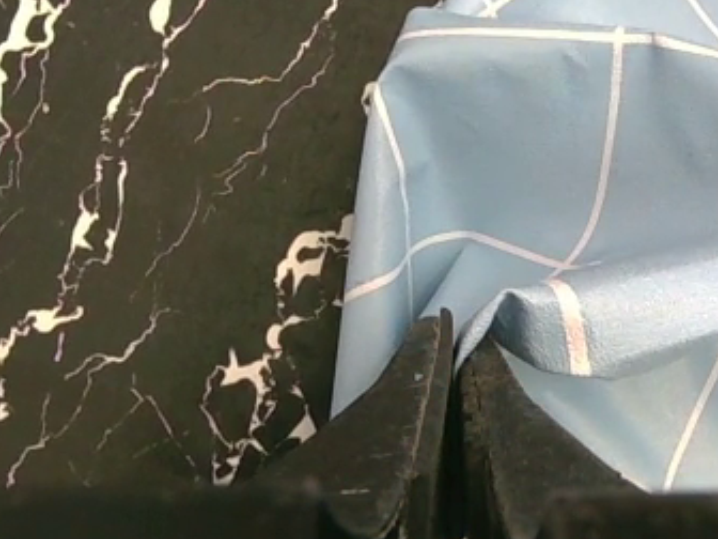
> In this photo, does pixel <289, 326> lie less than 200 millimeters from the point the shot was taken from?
No
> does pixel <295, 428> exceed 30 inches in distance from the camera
No
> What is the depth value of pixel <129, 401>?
34.5 centimeters
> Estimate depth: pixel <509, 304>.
14.0 centimeters
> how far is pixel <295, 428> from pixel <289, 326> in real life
4.0 centimeters
